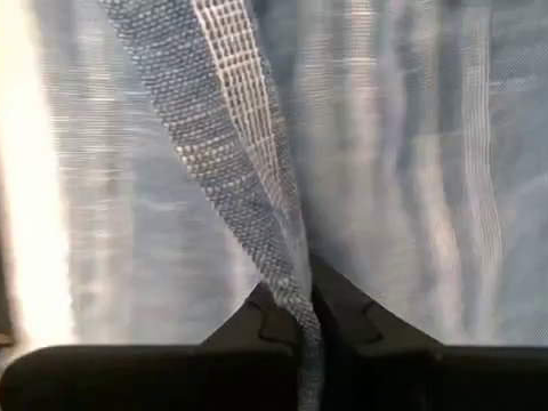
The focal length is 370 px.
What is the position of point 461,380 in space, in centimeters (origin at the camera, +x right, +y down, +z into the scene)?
(1.7, 1.6, 3.4)

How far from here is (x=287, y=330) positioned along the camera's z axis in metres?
0.062

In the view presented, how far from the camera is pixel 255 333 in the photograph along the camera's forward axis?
0.061m

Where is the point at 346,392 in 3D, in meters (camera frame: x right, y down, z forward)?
(0.012, 0.032, 0.063)

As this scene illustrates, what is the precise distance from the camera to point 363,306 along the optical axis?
71 mm

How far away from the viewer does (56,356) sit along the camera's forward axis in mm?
34

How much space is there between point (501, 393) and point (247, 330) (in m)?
0.038

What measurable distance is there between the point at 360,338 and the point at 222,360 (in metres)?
0.033

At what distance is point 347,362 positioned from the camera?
0.061 m

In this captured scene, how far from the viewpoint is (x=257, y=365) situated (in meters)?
0.034

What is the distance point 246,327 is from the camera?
2.47 inches

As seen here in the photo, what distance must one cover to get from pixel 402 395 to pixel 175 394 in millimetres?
26

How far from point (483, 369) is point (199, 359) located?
0.026m

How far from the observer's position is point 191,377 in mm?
34
